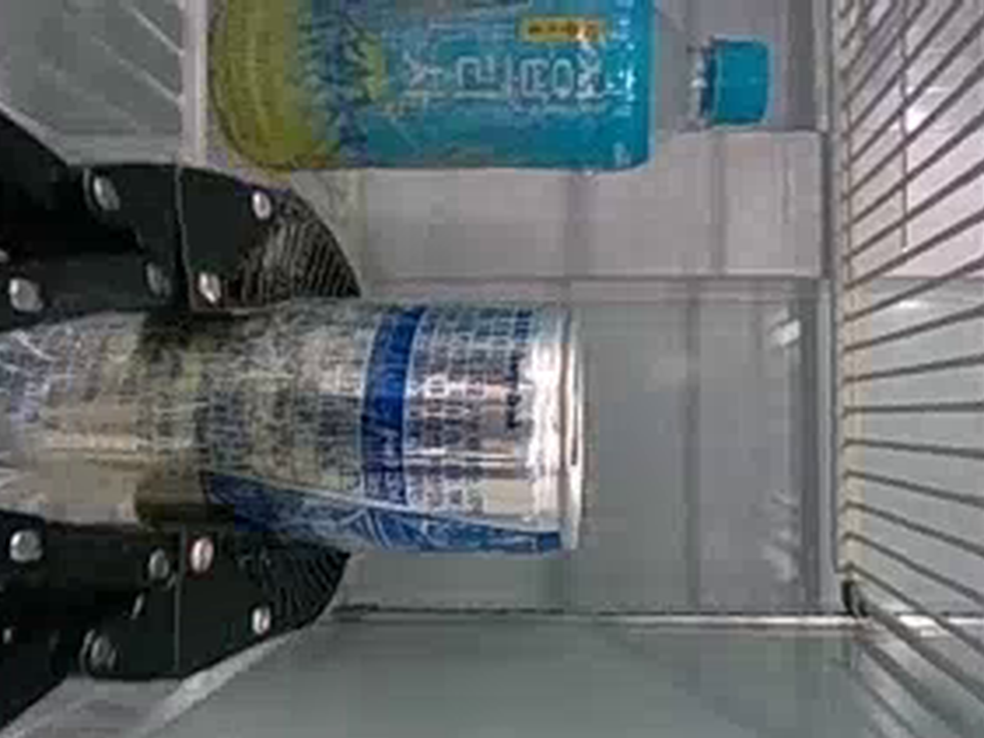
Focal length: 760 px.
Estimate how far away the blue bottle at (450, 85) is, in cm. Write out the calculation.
Real span ≈ 20.4 cm
Edge pixels: (211, 85), (768, 85)
Span in the image = 768 - 211 = 557 px
Distance = focal length × real span / span in the image = 760 × 20.4 / 557 = 27.8 cm
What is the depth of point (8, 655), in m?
0.109
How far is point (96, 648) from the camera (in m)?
0.116
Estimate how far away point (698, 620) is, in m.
0.402
